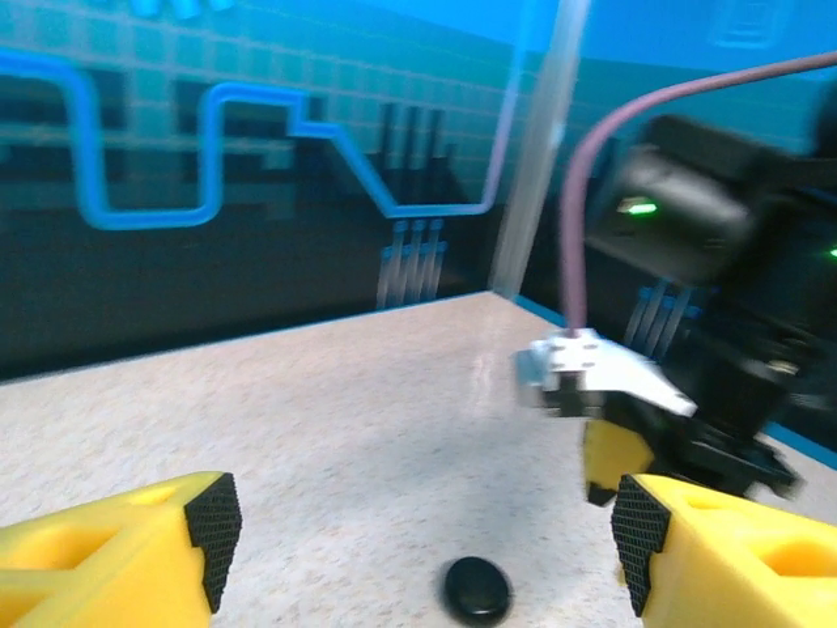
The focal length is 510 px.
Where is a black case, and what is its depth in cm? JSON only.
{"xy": [476, 589], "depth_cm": 34.3}
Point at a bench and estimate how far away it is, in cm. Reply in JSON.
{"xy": [327, 393], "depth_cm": 56.2}
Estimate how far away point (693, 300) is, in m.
0.735
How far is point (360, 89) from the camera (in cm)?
64.0
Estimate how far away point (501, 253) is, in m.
0.952
